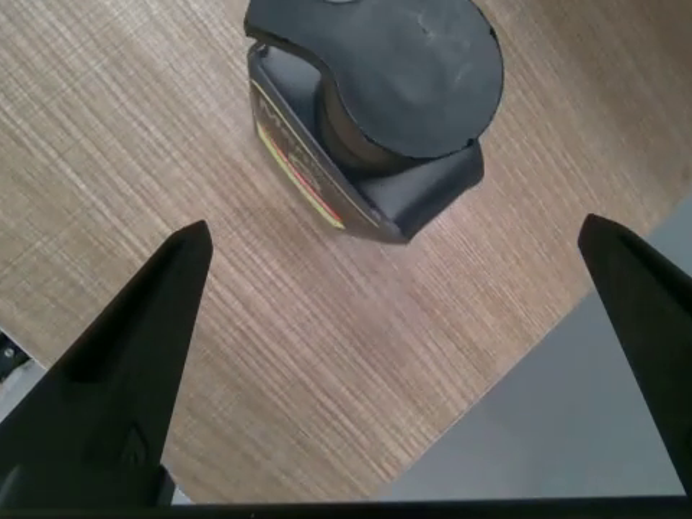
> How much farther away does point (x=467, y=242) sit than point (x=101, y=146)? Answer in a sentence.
Relative to point (x=101, y=146), point (x=467, y=242) is further back by 0.035 m.
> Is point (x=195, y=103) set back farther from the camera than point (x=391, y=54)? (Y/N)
Y.
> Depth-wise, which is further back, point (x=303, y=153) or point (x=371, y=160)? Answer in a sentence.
When point (x=303, y=153) and point (x=371, y=160) are compared by camera distance, the farther is point (x=303, y=153).
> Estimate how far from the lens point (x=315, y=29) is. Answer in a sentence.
Along the camera's viewing axis, point (x=315, y=29) is 0.080 m out.
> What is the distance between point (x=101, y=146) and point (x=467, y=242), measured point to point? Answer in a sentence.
From point (x=101, y=146) to point (x=467, y=242) it is 0.171 m.
